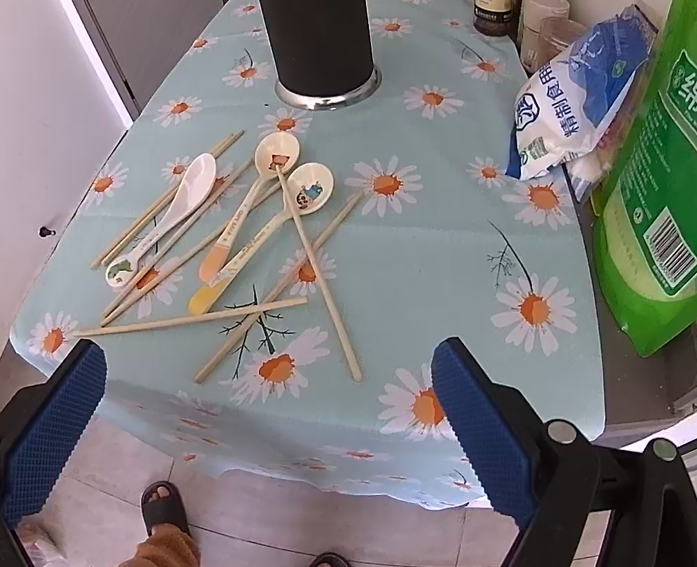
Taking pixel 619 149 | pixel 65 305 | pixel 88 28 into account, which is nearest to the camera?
pixel 619 149

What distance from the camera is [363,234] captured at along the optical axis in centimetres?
32.2

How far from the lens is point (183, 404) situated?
0.892 feet

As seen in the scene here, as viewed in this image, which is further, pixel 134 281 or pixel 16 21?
pixel 16 21

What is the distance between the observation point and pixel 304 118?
405 mm

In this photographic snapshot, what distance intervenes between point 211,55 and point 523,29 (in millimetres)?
424

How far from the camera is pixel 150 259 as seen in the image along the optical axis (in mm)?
322

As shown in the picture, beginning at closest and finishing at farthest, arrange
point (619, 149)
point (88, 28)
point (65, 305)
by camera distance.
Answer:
point (619, 149)
point (65, 305)
point (88, 28)

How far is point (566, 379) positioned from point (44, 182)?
1796 mm

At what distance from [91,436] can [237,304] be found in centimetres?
117.9

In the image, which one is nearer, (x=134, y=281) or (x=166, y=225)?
(x=134, y=281)

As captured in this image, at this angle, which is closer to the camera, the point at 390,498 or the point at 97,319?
the point at 97,319

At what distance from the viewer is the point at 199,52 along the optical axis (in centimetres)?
52.5

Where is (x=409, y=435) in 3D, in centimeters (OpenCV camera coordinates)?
(3.9, 9.2, 24.4)

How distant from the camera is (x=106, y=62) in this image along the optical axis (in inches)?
57.95

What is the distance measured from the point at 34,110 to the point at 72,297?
147.5 centimetres

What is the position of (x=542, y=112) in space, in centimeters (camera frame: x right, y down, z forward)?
(17.8, -14.1, 32.5)

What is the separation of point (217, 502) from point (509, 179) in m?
1.066

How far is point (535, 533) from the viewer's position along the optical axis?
0.176 feet

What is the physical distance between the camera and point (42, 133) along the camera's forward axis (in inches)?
50.40

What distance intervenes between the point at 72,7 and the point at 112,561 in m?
2.070

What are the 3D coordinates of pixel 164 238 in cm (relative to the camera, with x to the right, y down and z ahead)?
(-15.7, -3.7, 33.7)

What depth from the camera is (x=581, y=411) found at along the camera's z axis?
0.766 ft
